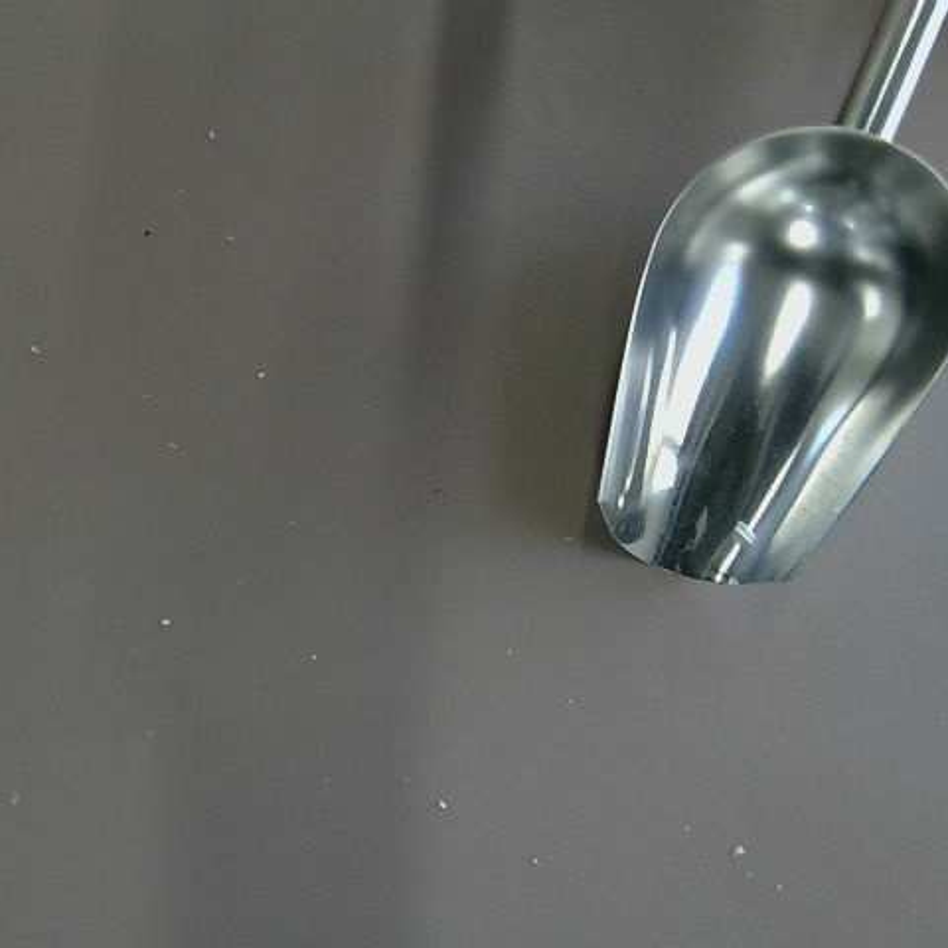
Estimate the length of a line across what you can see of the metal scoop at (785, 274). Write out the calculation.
Real size ≈ 9.7 cm
Endpoints: (675, 200), (936, 375)
Size in pixels = sqrt((936 - 675)^2 + (375 - 200)^2) = 314 px
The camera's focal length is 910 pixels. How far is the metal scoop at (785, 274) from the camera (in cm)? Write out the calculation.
Distance from the camera = focal length * real size / size in pixels = 910 * 9.7 / 314 = 28.1 cm
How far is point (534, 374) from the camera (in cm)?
32.5
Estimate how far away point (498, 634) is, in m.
0.321
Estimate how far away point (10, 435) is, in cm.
33.7
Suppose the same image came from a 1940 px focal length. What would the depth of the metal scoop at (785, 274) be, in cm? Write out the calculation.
Distance from the camera = focal length * real size / size in pixels = 1940 * 9.7 / 314 = 59.9 cm
